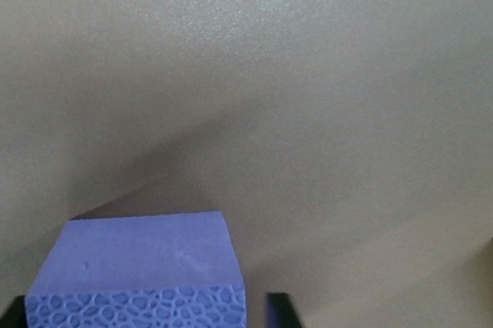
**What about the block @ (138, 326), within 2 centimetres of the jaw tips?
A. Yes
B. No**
B

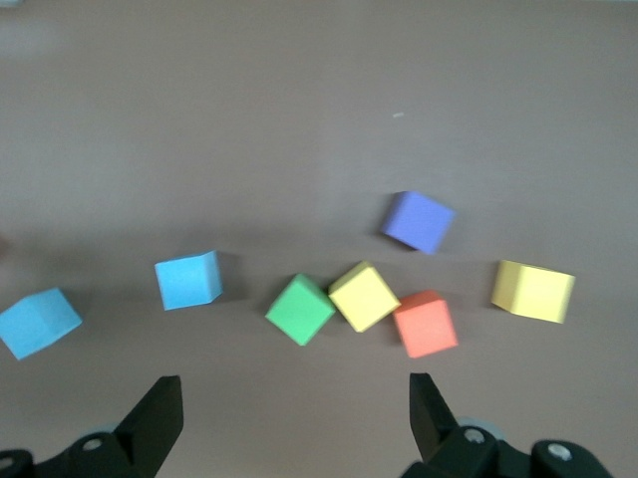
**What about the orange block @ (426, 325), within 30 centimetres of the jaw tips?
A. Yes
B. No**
B

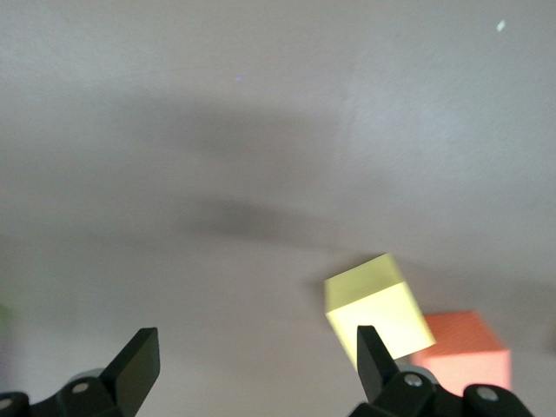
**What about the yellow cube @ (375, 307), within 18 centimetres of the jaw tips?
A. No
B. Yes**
B

